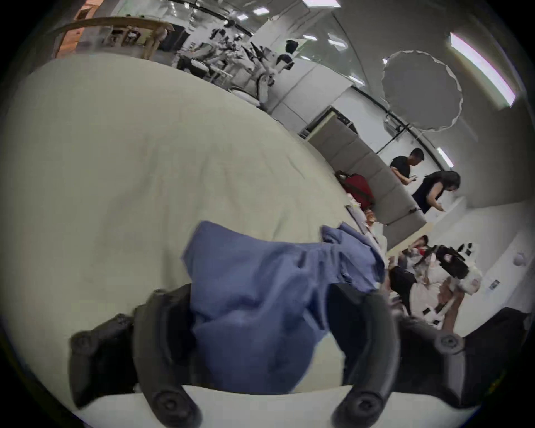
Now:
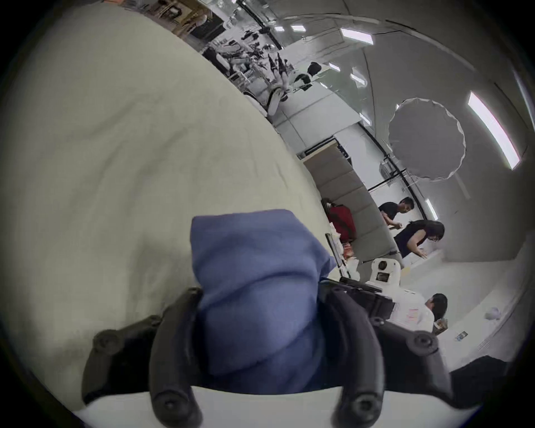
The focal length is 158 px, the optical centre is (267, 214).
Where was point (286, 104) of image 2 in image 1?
[275, 87]
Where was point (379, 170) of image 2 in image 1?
[385, 128]
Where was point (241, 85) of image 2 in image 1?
[225, 81]
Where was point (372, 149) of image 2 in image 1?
[372, 109]
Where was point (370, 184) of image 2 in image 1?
[378, 146]
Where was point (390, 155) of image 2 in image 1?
[391, 111]
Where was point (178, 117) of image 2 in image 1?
[197, 148]
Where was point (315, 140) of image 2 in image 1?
[313, 114]
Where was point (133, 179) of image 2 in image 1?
[194, 215]
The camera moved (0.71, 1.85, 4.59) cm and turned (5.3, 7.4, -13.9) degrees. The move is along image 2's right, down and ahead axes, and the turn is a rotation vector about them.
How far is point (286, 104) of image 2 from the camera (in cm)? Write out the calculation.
Match in image 1: (275, 87)
Lens distortion: too large to triangulate
Depth ≈ 321.0 cm
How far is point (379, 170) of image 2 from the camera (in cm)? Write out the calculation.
Match in image 1: (385, 128)
Lens distortion: too large to triangulate
Depth ≈ 552.6 cm
